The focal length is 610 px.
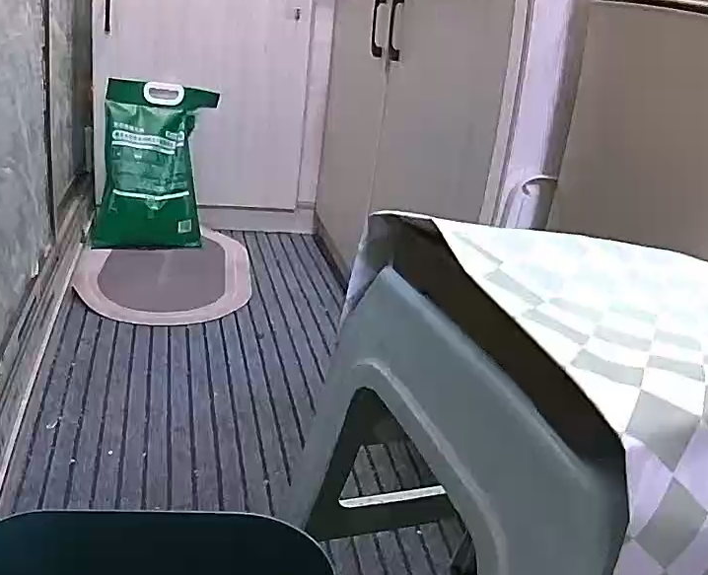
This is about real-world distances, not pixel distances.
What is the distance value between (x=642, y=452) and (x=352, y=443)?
0.24m

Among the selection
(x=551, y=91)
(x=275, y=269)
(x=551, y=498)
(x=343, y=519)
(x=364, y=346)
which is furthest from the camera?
(x=275, y=269)

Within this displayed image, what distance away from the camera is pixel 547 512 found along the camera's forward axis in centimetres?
21.3

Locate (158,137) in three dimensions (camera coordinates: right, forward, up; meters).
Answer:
(-0.442, 1.357, 0.368)

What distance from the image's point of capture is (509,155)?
0.73 meters

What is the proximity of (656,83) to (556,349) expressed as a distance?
0.45 metres

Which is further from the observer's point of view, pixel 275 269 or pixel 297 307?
pixel 275 269

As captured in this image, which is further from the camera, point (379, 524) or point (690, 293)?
point (379, 524)

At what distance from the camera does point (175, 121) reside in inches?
54.24

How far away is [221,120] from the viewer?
146.9 cm

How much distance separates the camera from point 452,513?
0.61m

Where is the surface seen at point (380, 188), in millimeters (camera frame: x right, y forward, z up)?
(55, 1157, 189)

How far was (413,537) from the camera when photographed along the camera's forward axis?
723 mm

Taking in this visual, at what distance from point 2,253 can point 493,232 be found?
635 mm

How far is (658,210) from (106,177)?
47.54 inches

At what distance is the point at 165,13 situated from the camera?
1316 millimetres

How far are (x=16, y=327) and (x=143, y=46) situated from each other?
0.87 m

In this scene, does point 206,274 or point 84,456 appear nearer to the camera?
point 84,456

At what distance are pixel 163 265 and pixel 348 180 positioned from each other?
1.499 feet

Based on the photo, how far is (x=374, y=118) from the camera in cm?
117.6

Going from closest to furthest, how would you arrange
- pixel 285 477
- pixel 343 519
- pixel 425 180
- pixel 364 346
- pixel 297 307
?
1. pixel 364 346
2. pixel 343 519
3. pixel 285 477
4. pixel 425 180
5. pixel 297 307

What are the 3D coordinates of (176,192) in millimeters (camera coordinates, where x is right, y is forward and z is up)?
(-410, 1387, 233)

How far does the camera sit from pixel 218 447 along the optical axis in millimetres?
805
